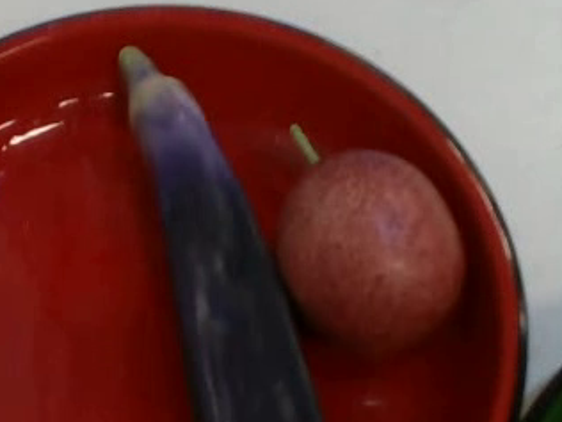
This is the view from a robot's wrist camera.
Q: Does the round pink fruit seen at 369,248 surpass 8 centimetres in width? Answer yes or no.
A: no
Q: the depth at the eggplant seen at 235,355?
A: about 33.4 centimetres
